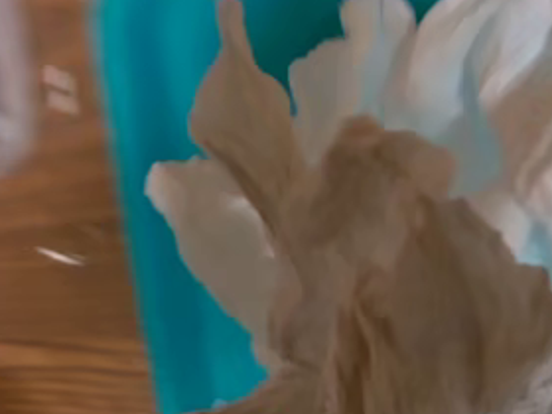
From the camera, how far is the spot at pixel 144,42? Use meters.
0.204
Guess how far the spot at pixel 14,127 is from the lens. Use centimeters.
23.3
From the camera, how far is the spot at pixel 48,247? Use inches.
9.8
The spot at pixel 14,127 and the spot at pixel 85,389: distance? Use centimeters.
10.5
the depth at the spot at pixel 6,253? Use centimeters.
25.3
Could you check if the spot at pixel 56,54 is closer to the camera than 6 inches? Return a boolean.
false
